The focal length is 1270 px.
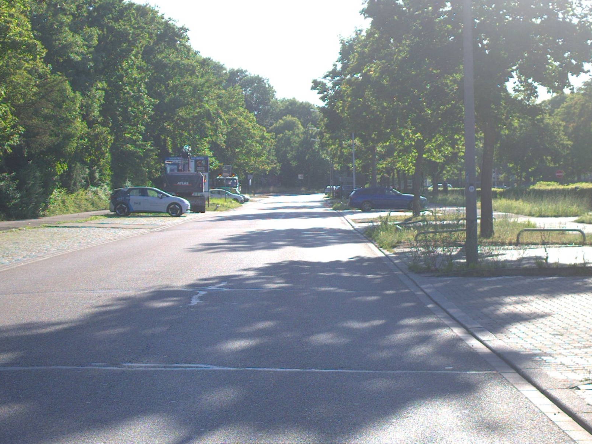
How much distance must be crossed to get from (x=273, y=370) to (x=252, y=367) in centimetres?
21

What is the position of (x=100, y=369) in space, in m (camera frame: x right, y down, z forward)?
(-1.62, 1.21, 10.50)

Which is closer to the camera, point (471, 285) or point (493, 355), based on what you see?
point (493, 355)

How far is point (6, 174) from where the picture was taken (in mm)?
55937

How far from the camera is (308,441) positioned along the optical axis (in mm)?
7524

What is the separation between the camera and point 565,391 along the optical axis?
9.35 metres

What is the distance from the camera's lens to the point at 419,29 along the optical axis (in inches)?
1239

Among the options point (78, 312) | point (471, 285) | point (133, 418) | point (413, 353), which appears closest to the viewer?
point (133, 418)

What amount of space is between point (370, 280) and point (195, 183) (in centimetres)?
5839

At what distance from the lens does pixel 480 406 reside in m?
8.77

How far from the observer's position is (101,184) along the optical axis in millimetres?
79165

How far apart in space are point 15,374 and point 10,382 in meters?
0.37

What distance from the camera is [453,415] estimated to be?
27.8 feet

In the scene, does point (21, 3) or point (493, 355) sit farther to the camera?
point (21, 3)

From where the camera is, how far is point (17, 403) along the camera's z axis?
8.82 m

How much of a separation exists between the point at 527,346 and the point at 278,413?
4214mm

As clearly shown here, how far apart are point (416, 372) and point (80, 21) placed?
7074cm

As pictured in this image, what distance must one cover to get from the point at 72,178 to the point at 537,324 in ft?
169

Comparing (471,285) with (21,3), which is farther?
(21,3)

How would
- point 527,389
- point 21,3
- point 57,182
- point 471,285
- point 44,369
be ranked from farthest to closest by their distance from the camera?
1. point 57,182
2. point 21,3
3. point 471,285
4. point 44,369
5. point 527,389

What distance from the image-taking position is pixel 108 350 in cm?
1153

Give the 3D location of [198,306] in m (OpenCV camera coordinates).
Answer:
(-1.19, 1.04, 15.57)

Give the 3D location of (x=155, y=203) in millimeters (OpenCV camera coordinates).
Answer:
(-7415, -980, 66720)
